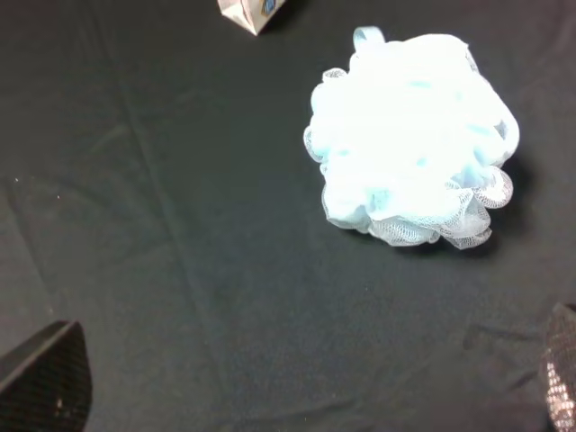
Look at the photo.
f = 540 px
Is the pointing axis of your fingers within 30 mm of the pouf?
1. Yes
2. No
2

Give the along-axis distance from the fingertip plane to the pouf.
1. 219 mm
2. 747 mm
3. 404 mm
1

